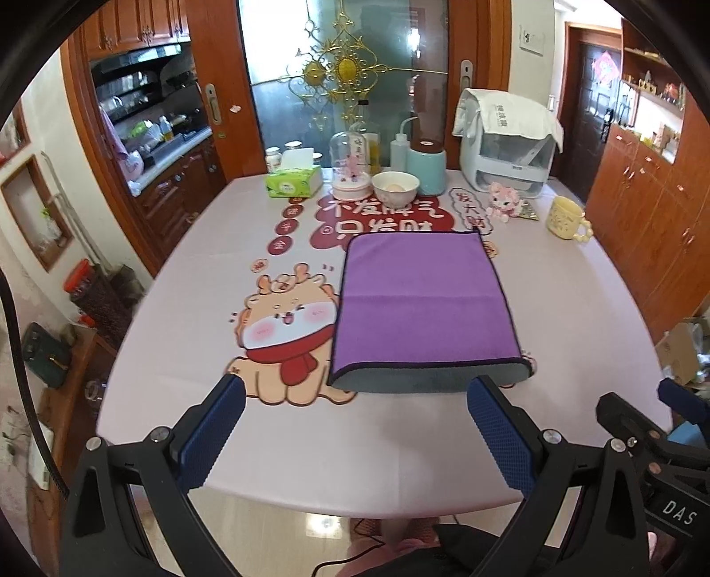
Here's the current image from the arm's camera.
Estimate depth: the pink table near <200, 275>. Report lengths in metres.
Answer:
0.52 m
Estimate depth: the white appliance near <506, 147>. Report lengths in metres.
Answer:
0.56 m
Estimate depth: the pink plush toy near <504, 202>. Report lengths in metres.
Answer:
0.55 m
Estimate depth: the green tissue box near <295, 180>. Report lengths in metres.
Answer:
0.65 m
